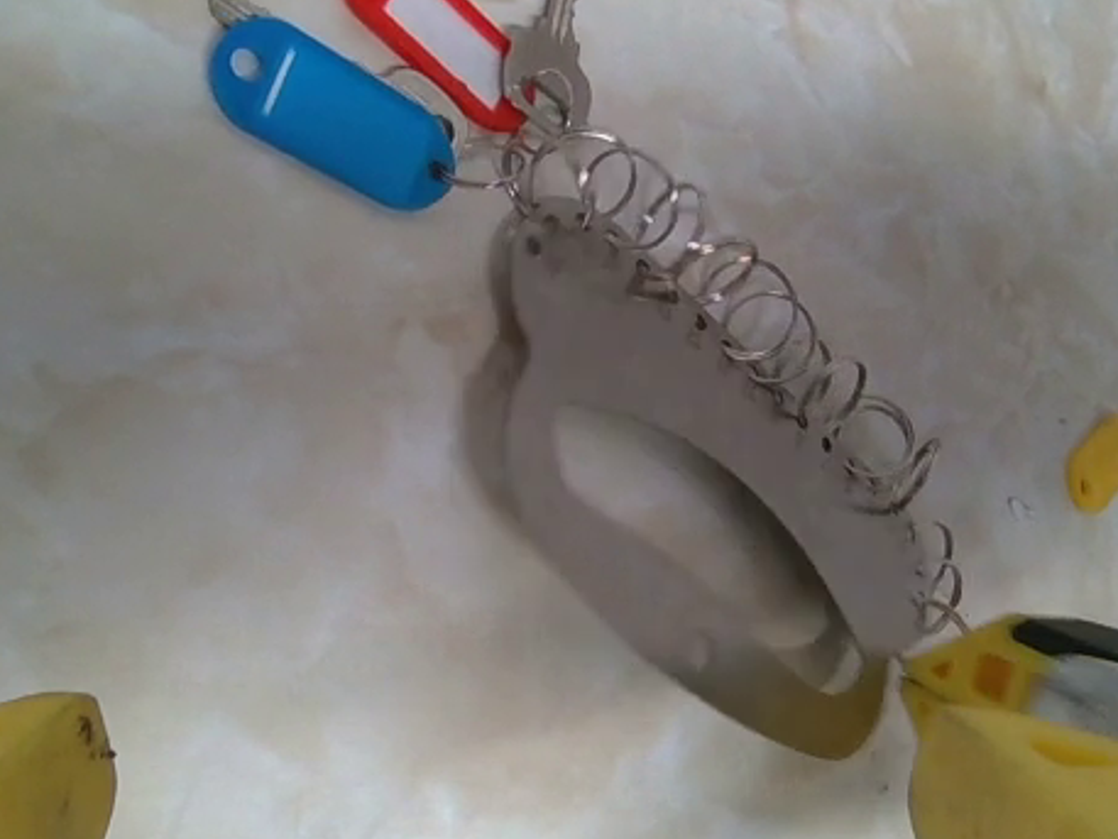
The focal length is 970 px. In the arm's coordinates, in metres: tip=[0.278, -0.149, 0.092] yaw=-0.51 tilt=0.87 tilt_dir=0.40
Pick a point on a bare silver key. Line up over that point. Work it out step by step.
Bare silver key: at (546, 72)
Where the gripper would land: (227, 679)
Gap right in the picture ≈ 0.061 m
Gap up in the picture ≈ 0.126 m
Picture right, in the arm's axes = (cos(yaw), sin(yaw)) = (cos(-0.51), sin(-0.51)) = (0.873, -0.488)
Picture up, in the arm's axes = (-sin(yaw), cos(yaw)) = (0.488, 0.873)
Move = gap right * picture right + gap up * picture up = 0.061 * (0.873, -0.488) + 0.126 * (0.488, 0.873) = (0.115, 0.080) m
New position = tip + move = (0.278, -0.149) + (0.115, 0.080) = (0.393, -0.069) m
Length of the move = sqrt(0.115^2 + 0.080^2) = 0.140 m
Lined up before moving (within 0.02 m)? 0.140 >= 0.02, so no
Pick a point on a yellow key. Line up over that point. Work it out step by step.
Yellow key: at (1111, 456)
Where the gripper would land: (227, 679)
Gap right in the picture ≈ 0.303 m
Gap up in the picture ≈ 0.058 m
Picture right, in the arm's axes = (cos(yaw), sin(yaw)) = (cos(-0.51), sin(-0.51)) = (0.873, -0.488)
Picture up, in the arm's axes = (-sin(yaw), cos(yaw)) = (0.488, 0.873)
Move = gap right * picture right + gap up * picture up = 0.303 * (0.873, -0.488) + 0.058 * (0.488, 0.873) = (0.293, -0.097) m
New position = tip + move = (0.278, -0.149) + (0.293, -0.097) = (0.571, -0.246) m
Length of the move = sqrt(0.293^2 + (-0.097)^2) = 0.309 m
Lined up before moving (within 0.02 m)? 0.309 >= 0.02, so no
